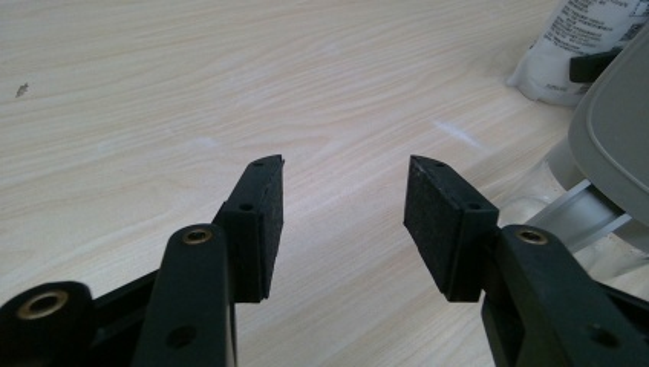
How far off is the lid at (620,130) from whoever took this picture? About 12.8 centimeters
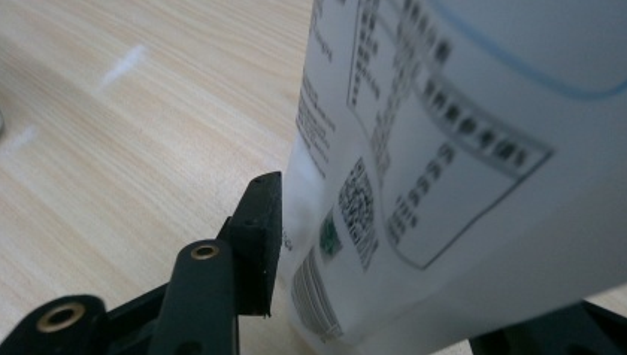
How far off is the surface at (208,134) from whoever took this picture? About 17.8 centimeters
